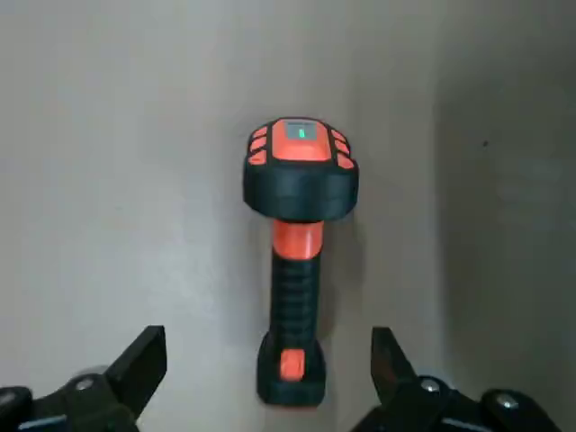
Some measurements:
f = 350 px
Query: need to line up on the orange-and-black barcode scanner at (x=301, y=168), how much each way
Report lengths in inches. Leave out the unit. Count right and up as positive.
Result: [+0.5, +2.9]
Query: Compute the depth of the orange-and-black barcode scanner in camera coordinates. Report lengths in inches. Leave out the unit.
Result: 7.3
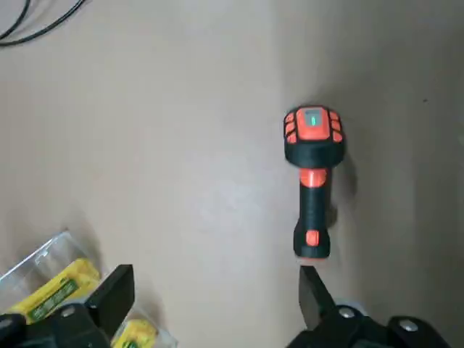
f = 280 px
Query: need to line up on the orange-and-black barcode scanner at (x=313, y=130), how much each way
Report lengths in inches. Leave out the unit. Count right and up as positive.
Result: [+3.8, +3.3]
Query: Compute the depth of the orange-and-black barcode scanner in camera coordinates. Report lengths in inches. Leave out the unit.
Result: 12.6
